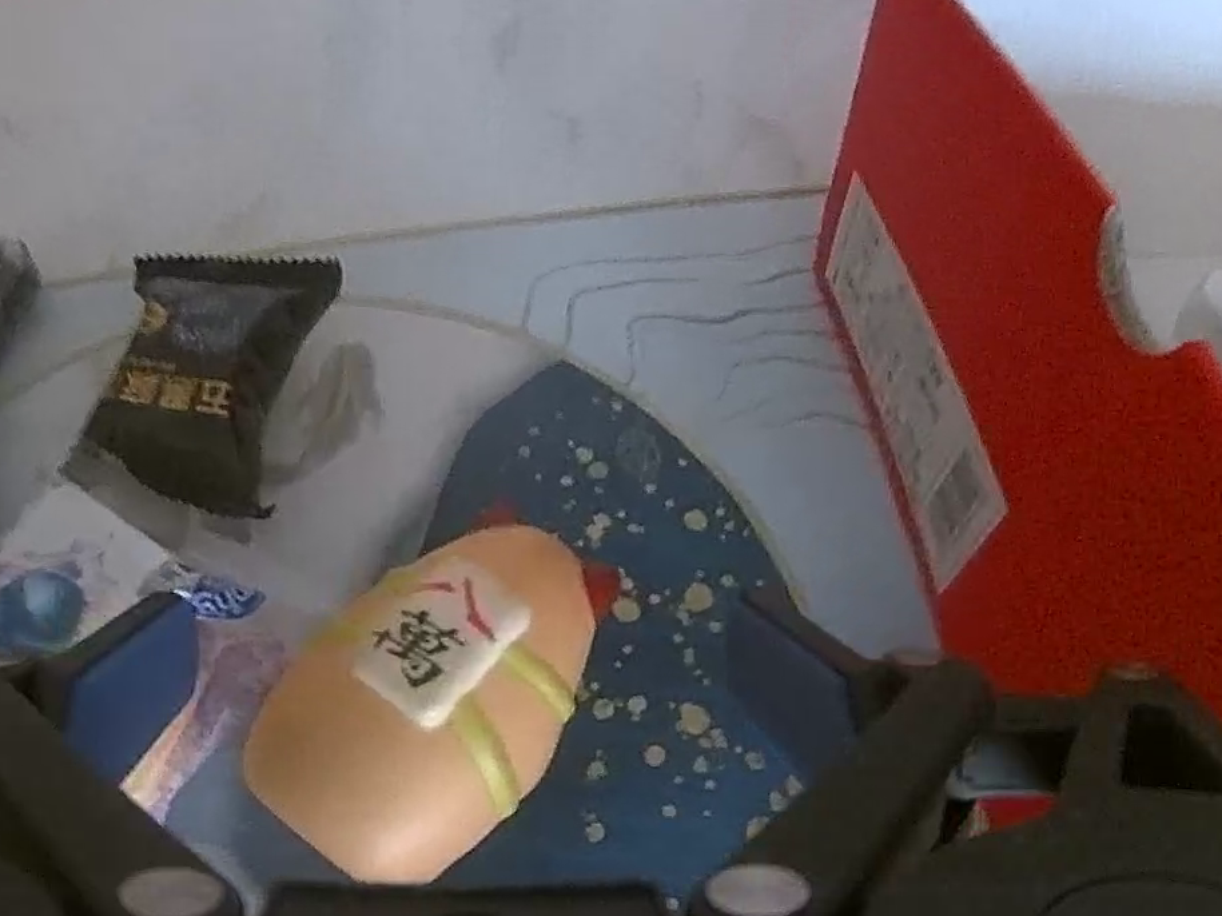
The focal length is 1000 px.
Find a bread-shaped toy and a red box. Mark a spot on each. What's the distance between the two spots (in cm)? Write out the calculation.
Bread-shaped toy: pixel (418, 733), depth ≈ 15.7 cm
Red box: pixel (1118, 399), depth ≈ 13.8 cm
Gap across the image ≈ 12.7 cm
Depth gap = 15.7 - 13.8 = 1.9 cm
Distance = √(gap across the image² + depth gap²) = √(12.7² + 1.9²) = 12.8 cm
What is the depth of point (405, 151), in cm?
31.7
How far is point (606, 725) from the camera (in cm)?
20.0
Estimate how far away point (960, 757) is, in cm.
7.5
